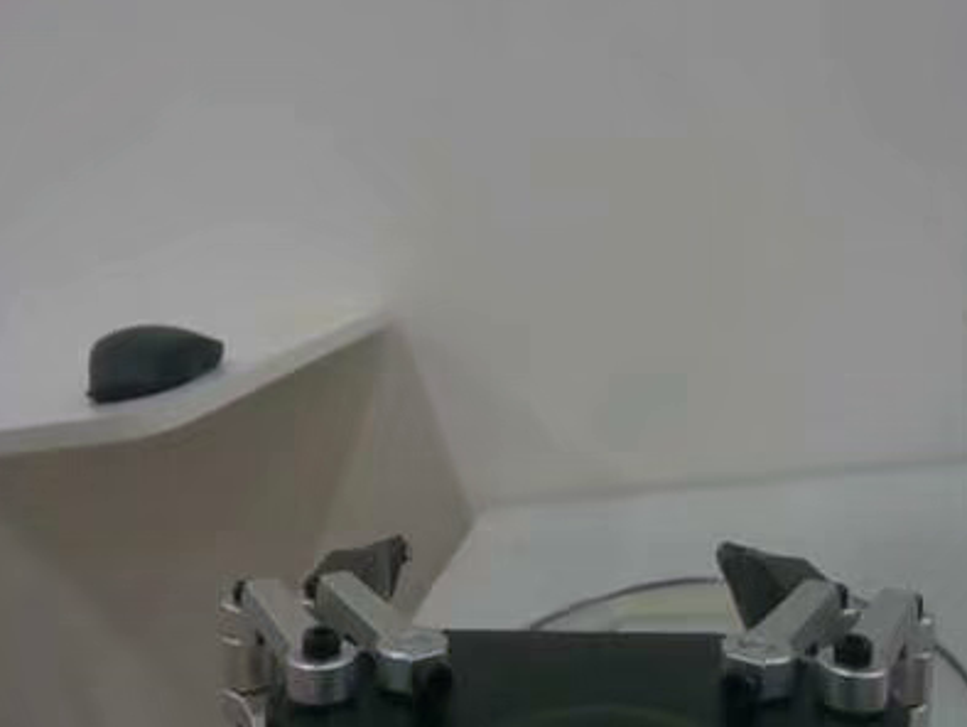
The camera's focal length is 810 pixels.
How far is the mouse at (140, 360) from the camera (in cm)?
54.0
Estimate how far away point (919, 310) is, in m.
0.671
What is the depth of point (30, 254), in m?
0.859
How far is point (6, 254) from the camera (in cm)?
86.6
